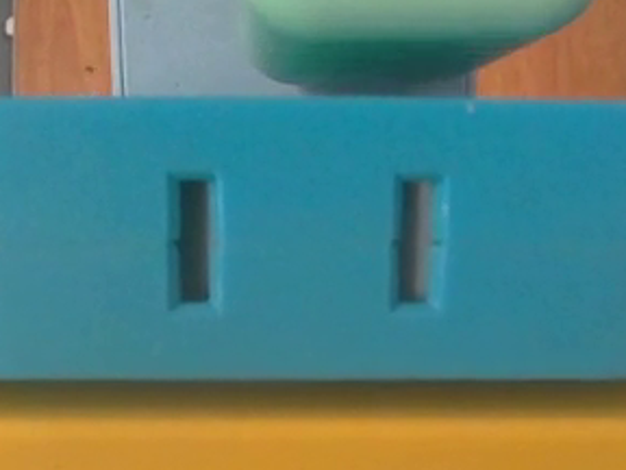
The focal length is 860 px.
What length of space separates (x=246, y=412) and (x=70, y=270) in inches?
0.55

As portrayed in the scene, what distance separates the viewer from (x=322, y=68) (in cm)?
7.0

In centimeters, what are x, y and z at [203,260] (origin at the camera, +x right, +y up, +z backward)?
(-0.7, -0.2, -5.2)

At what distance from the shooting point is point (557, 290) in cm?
5.2

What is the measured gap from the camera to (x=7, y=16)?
33.3cm

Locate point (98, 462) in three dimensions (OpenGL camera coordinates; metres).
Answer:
(-0.013, -0.014, -0.052)

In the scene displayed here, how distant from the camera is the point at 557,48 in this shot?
27.7cm

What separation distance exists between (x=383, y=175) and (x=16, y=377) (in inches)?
1.00

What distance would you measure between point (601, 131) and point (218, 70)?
59 mm

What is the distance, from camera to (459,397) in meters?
0.055

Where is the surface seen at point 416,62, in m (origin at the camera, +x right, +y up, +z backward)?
(0.008, 0.013, -0.068)

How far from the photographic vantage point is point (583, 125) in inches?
2.01

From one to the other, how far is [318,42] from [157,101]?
16 millimetres

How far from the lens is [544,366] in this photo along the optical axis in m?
0.053

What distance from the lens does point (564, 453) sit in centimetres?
5.3

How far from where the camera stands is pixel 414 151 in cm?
5.1

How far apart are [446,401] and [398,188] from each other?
1.4 centimetres

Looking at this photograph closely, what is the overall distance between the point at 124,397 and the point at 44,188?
0.56 inches
